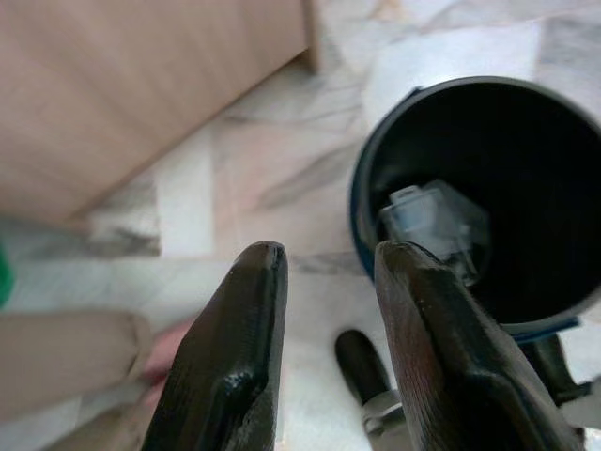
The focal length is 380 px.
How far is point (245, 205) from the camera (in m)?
0.743
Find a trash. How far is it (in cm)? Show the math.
Location: (434, 223)
Endpoints: (392, 195), (490, 254)
Size in the image = sqrt((490 - 392)^2 + (254 - 195)^2) = 114 px
Real size ≈ 19.4 cm
Depth = focal length * real size / size in the image = 380 * 19.4 / 114 = 64.7 cm
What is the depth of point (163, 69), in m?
0.537
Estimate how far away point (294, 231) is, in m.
0.719
